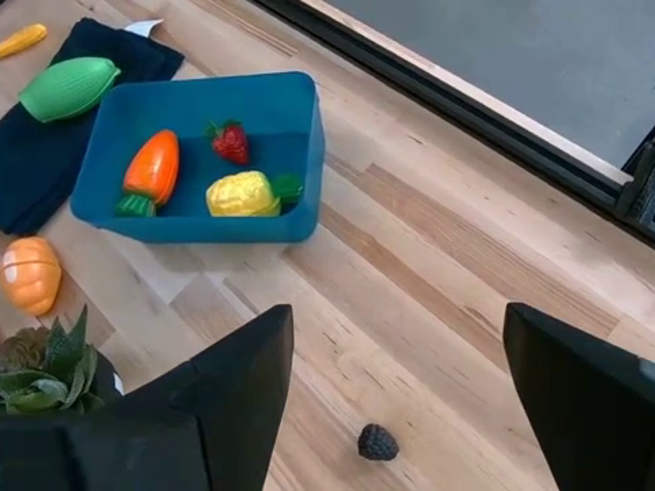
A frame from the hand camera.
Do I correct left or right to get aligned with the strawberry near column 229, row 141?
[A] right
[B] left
B
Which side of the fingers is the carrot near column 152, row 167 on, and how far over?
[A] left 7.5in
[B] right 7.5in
A
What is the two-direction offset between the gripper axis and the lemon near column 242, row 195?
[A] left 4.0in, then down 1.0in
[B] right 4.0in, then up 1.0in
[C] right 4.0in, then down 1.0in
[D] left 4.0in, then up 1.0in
A
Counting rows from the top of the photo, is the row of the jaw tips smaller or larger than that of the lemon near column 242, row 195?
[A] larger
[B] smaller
A
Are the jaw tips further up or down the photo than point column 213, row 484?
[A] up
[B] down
A
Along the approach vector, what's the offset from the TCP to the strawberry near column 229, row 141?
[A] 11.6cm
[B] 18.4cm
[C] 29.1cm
C
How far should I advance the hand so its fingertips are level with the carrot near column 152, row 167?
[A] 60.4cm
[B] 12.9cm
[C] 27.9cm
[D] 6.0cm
C
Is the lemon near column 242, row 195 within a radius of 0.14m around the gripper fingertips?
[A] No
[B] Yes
A
